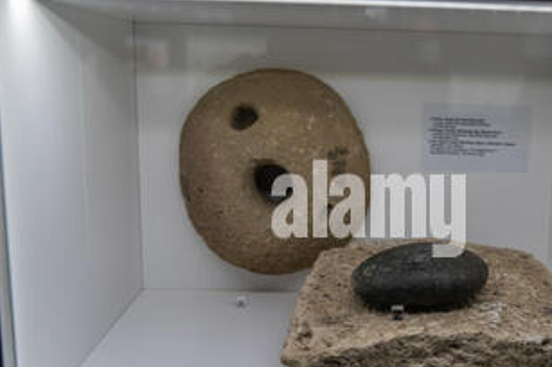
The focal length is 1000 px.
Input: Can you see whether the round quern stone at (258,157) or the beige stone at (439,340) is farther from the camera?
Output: The round quern stone.
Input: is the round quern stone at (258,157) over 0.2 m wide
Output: Yes.
